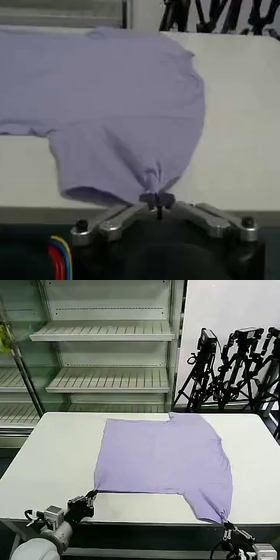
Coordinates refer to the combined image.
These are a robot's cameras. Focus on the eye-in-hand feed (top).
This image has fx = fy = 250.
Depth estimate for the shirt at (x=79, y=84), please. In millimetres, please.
about 424 millimetres
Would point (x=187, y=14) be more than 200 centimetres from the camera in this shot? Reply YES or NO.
NO
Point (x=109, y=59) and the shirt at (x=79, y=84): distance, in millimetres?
about 115 millimetres
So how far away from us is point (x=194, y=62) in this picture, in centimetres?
about 52.8 centimetres
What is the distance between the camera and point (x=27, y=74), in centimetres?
about 45.3 centimetres
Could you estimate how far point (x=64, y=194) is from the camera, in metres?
about 0.246 metres
